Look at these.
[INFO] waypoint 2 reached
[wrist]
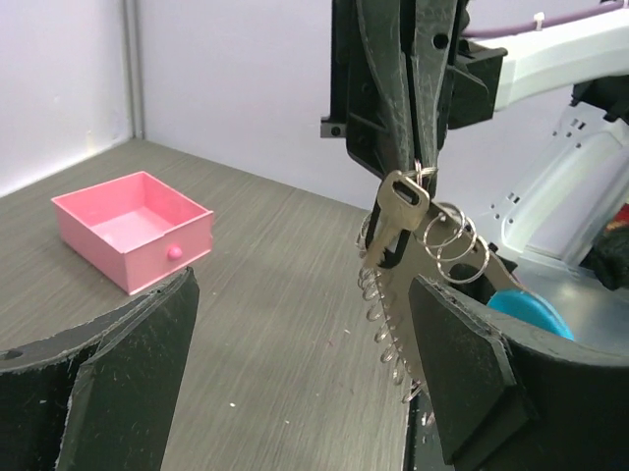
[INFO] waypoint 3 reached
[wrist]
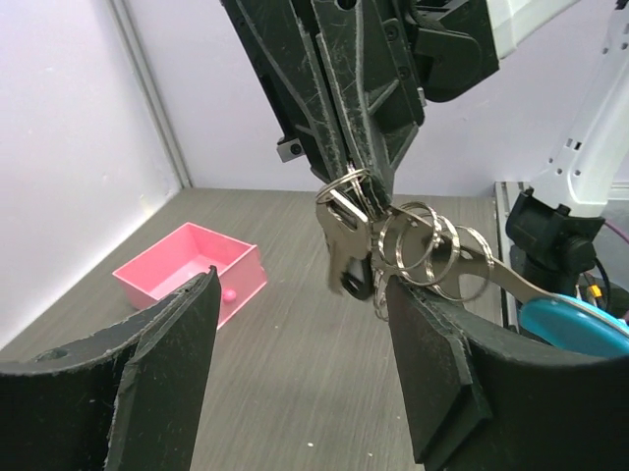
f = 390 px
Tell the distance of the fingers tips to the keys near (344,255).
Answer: ~2.8 cm.
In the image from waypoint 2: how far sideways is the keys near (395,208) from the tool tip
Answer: 3.8 cm right.
